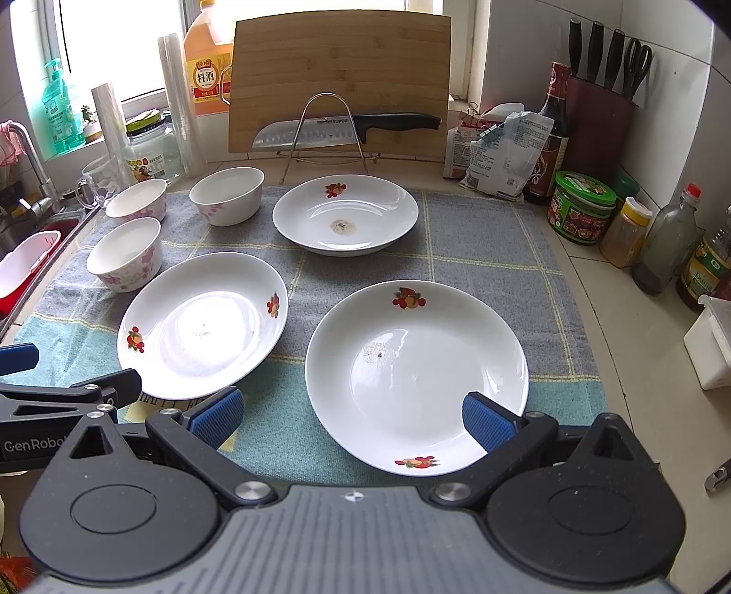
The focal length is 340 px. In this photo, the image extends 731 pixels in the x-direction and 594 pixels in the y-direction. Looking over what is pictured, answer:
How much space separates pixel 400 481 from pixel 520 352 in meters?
0.142

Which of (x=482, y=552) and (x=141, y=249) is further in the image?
(x=141, y=249)

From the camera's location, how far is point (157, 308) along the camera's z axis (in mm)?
321

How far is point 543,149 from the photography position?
16.15 inches

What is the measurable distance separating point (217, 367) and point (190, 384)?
0.029m

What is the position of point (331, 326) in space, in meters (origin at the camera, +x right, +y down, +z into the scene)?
(-0.019, 0.011, 0.287)

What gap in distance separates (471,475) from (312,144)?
1.694 ft

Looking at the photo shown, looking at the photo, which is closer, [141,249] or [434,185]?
[141,249]

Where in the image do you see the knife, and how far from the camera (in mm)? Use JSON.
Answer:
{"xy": [310, 133], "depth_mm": 464}

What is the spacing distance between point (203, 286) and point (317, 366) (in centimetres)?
17.5

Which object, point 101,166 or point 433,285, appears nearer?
point 433,285

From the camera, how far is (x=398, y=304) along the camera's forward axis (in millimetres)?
316

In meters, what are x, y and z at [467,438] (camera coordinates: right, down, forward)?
(0.086, 0.095, 0.236)

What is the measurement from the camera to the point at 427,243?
0.403 meters

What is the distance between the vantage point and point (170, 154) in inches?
20.56

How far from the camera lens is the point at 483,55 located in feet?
1.391

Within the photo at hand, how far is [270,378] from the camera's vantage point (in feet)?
0.937

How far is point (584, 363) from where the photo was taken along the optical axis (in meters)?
0.281
